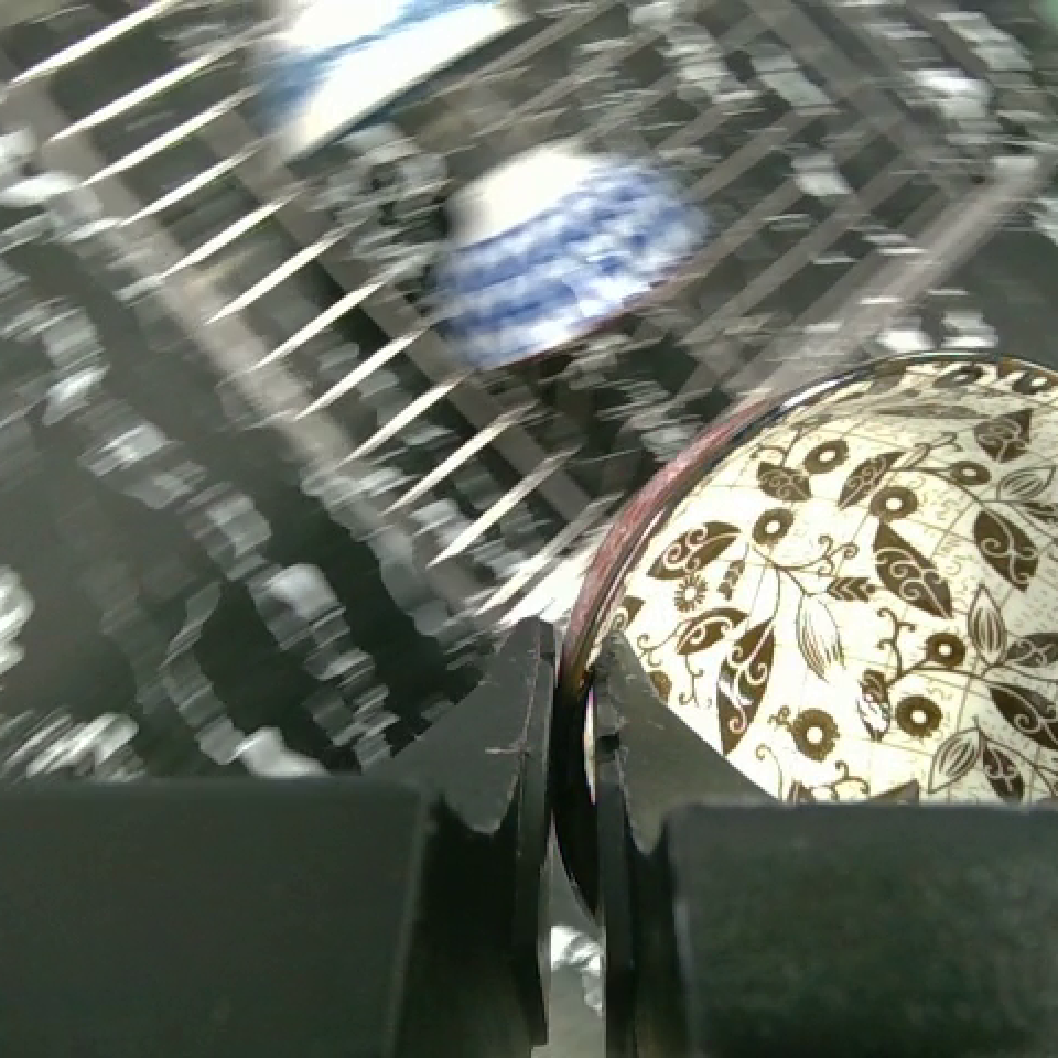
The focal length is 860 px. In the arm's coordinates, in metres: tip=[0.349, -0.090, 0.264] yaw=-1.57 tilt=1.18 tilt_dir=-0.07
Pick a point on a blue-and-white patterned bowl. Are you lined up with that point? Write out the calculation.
Blue-and-white patterned bowl: pixel (336, 56)
Going straight down, the gripper lands at: (580, 648)
Offset right in the picture ~ -0.077 m
Offset up in the picture ~ 0.246 m
Picture right, in the arm's axes = (cos(yaw), sin(yaw)) = (cos(-1.57), sin(-1.57)) = (0.001, -1.000)
Picture up, in the arm's axes = (-sin(yaw), cos(yaw)) = (1.000, 0.001)
Move = offset right * picture right + offset up * picture up = -0.077 * (0.001, -1.000) + 0.246 * (1.000, 0.001) = (0.246, 0.077) m
Target = tip + move = (0.349, -0.090) + (0.246, 0.077) = (0.595, -0.013) m
Length of the move = sqrt(0.246**2 + 0.077**2) = 0.258 m
Lined up (within 0.02 m)? 0.258 >= 0.02, so no
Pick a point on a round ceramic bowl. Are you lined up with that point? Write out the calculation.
Round ceramic bowl: pixel (567, 236)
Going straight down, the gripper lands at: (580, 648)
Offset right in the picture ~ 0.015 m
Offset up in the picture ~ 0.180 m
Picture right, in the arm's axes = (cos(yaw), sin(yaw)) = (cos(-1.57), sin(-1.57)) = (0.001, -1.000)
Picture up, in the arm's axes = (-sin(yaw), cos(yaw)) = (1.000, 0.001)
Move = offset right * picture right + offset up * picture up = 0.015 * (0.001, -1.000) + 0.180 * (1.000, 0.001) = (0.180, -0.015) m
Target = tip + move = (0.349, -0.090) + (0.180, -0.015) = (0.529, -0.105) m
Length of the move = sqrt(0.180**2 + (-0.015)**2) = 0.181 m
Lined up (within 0.02 m)? 0.181 >= 0.02, so no
